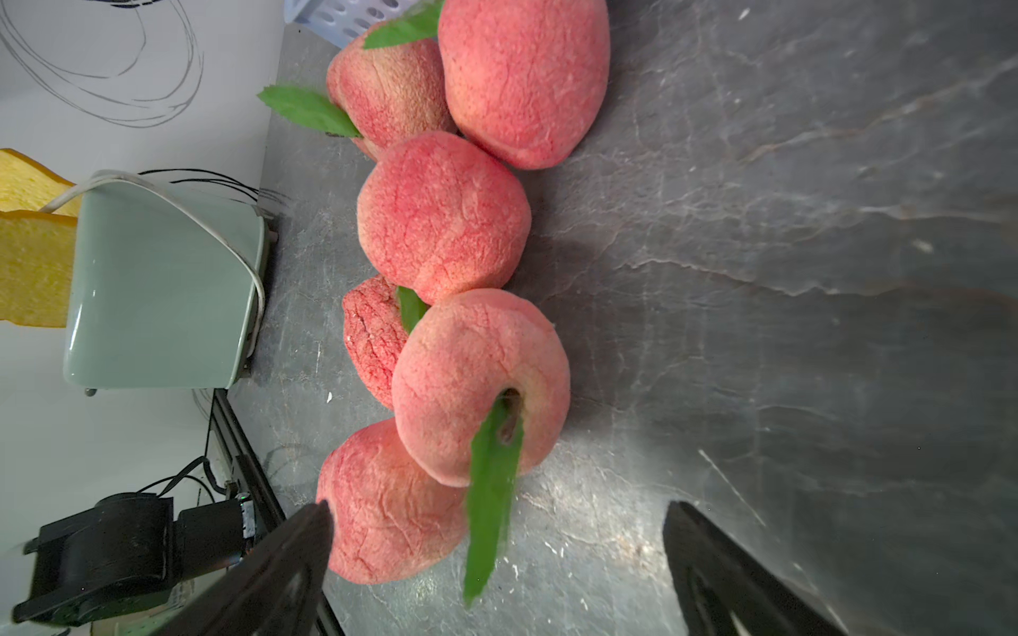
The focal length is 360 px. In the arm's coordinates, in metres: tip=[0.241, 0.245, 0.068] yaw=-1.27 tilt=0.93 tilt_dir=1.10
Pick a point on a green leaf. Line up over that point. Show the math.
Green leaf: at (490, 496)
Where the gripper would land: (608, 472)
Gap right in the picture: about -0.007 m
Gap up in the picture: about 0.003 m
Picture right, in the arm's axes = (cos(yaw), sin(yaw)) = (cos(-1.27), sin(-1.27)) = (0.296, -0.955)
Picture up, in the arm's axes = (-sin(yaw), cos(yaw)) = (0.955, 0.296)
Move = gap right * picture right + gap up * picture up = -0.007 * (0.296, -0.955) + 0.003 * (0.955, 0.296) = (0.001, 0.008) m
Goal = tip + move = (0.241, 0.245) + (0.001, 0.008) = (0.242, 0.253) m
Distance to move = sqrt(0.001^2 + 0.008^2) = 0.008 m
Lined up before moving (within 0.02 m)? 0.008 < 0.02, so yes
